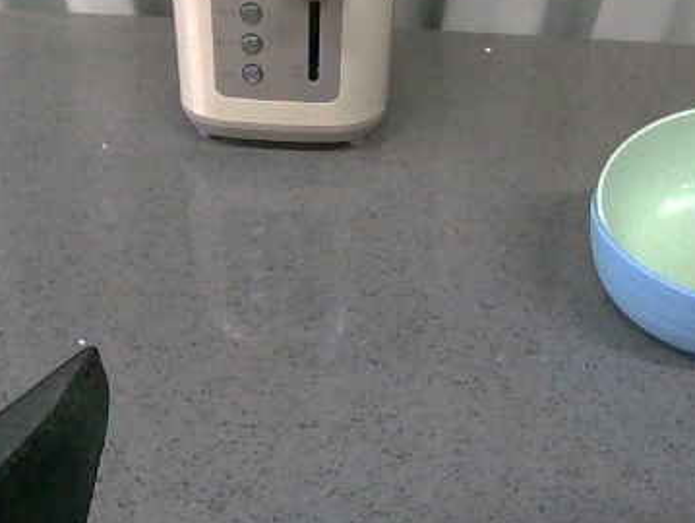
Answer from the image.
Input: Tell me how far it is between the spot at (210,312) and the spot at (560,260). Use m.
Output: 0.202 m
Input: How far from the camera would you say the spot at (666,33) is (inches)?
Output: 30.2 in
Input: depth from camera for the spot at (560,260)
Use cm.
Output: 45.0 cm
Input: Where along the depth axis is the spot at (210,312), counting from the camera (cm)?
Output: 40.3 cm
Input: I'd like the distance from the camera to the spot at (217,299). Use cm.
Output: 41.2 cm
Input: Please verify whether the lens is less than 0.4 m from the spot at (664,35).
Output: no
